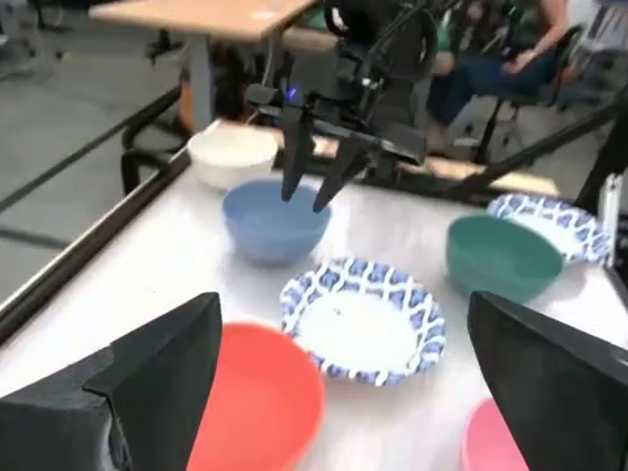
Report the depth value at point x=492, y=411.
Its depth is about 36.4 centimeters.

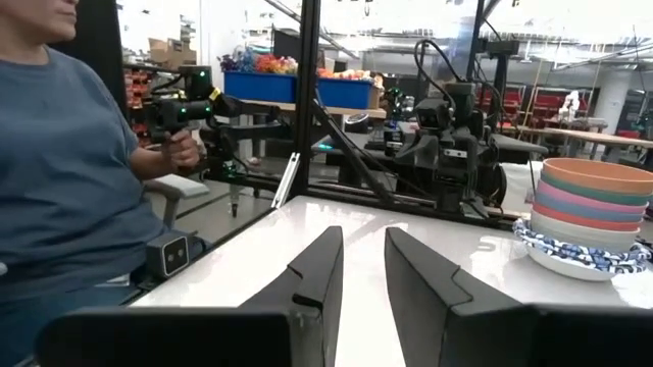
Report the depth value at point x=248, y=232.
Its depth is about 56.9 centimeters.

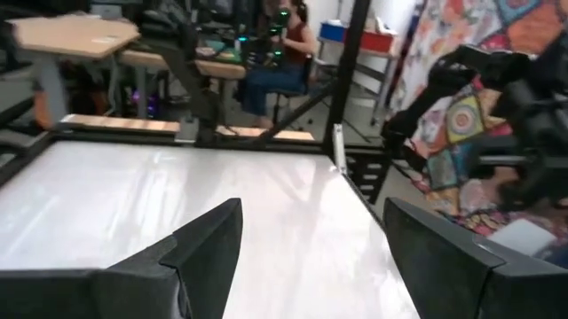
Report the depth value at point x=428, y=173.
Its depth is about 264.9 centimeters.

